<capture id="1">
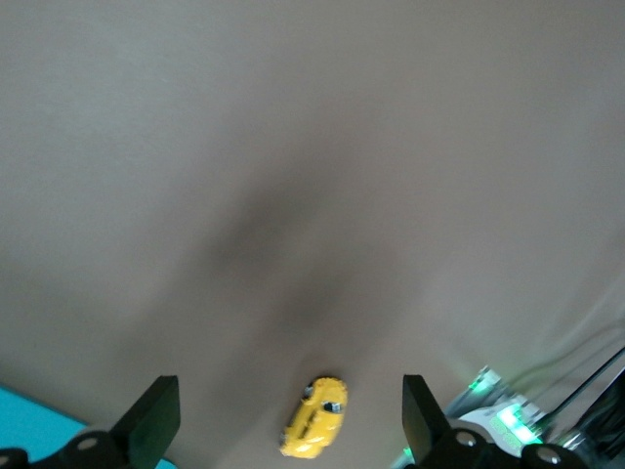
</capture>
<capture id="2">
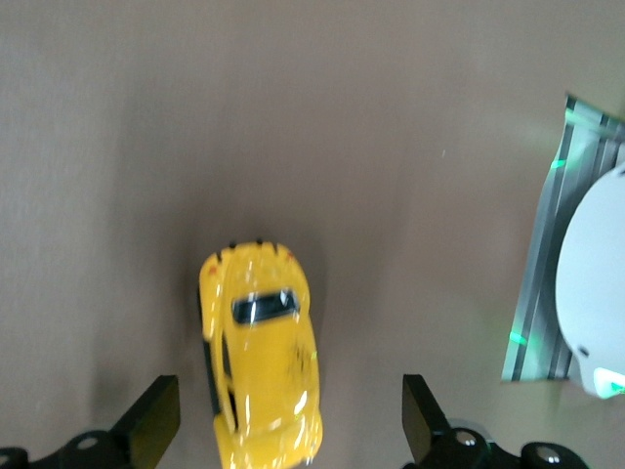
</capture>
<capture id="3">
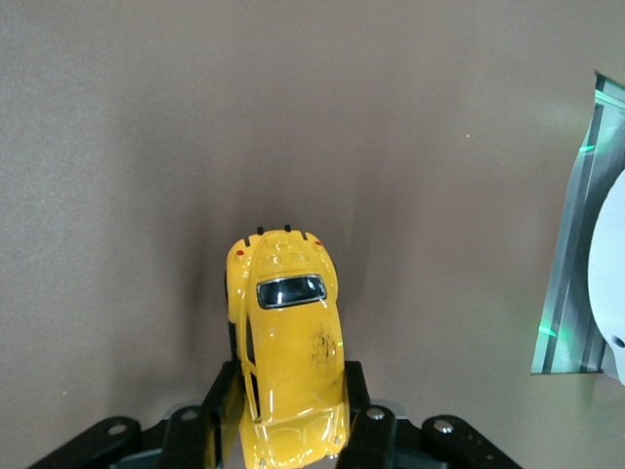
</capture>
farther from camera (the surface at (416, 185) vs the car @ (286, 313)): The surface at (416, 185).
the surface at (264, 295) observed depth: 0.138 metres.
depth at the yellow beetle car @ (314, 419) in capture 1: 0.416 metres.
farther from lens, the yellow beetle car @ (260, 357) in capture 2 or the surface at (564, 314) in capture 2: The surface at (564, 314) in capture 2.
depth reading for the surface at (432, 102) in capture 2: 0.198 metres.
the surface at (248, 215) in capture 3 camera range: 0.159 metres.
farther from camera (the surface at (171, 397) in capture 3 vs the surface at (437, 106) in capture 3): The surface at (437, 106) in capture 3.
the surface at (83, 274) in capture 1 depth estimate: 0.327 metres.
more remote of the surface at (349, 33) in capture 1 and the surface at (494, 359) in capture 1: The surface at (494, 359) in capture 1.
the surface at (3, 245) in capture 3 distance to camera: 0.130 metres.
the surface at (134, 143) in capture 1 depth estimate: 0.309 metres.
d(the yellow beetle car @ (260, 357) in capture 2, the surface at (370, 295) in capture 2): 0.076 metres.
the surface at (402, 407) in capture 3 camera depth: 0.200 metres.
